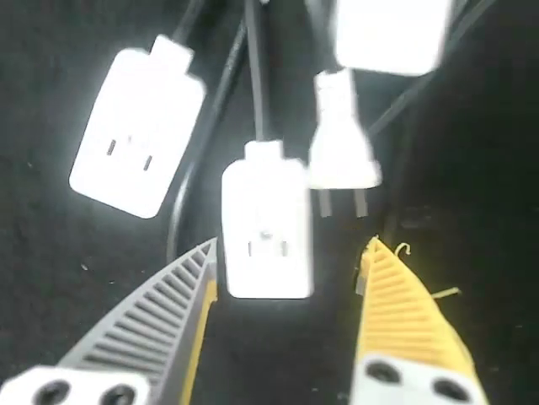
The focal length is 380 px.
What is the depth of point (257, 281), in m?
0.135
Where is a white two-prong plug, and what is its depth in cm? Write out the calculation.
Location: (341, 152)
Opposite edges: (344, 69), (344, 188)
Size in the image = 188 - 69 = 119 px
Actual size ≈ 3.7 cm
Distance = focal length · actual size / size in the image = 380 · 3.7 / 119 = 11.8 cm
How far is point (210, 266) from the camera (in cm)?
11.5
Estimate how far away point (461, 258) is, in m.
0.155
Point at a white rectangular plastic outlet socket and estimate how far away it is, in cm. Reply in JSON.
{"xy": [266, 210], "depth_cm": 12.8}
